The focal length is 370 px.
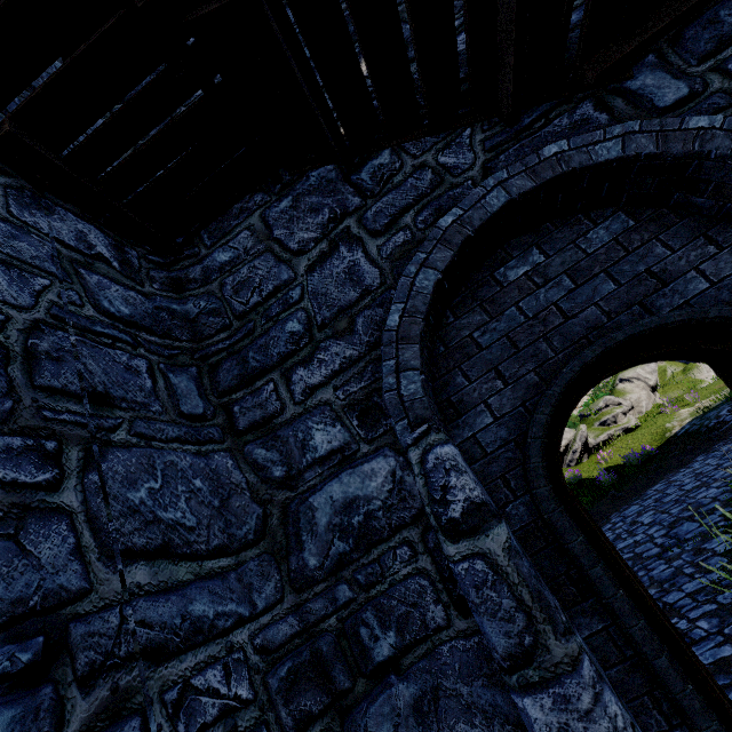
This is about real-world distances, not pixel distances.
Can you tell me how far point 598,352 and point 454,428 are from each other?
1243 mm

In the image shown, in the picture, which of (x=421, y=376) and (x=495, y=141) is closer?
(x=421, y=376)

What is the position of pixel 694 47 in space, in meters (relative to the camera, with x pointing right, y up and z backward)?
(2.53, 2.45, -2.82)

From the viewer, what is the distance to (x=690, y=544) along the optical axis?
6148mm

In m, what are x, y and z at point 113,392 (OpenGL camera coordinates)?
(-1.65, -0.18, -2.39)

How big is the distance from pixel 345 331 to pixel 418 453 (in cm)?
121

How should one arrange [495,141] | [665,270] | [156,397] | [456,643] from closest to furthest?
[456,643] < [156,397] < [665,270] < [495,141]

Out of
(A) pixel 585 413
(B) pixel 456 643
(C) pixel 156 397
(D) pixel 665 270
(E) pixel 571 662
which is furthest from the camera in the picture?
(A) pixel 585 413

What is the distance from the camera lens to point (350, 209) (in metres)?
3.47

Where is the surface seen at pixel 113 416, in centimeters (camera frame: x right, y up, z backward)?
(-157, -32, -228)

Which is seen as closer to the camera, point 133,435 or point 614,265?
point 133,435

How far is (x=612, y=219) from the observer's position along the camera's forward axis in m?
3.16

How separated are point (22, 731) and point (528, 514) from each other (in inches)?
112

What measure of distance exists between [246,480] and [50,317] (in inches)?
67.1

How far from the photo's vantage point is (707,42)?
279 centimetres

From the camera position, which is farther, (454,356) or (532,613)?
(454,356)

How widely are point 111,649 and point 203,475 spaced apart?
46.7 inches

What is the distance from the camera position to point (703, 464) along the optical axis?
9.45m

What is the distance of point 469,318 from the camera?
131 inches

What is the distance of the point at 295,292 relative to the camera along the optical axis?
3.42 metres

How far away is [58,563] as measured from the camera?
61.7 inches

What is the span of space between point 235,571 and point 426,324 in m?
2.19

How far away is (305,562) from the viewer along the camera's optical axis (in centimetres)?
266
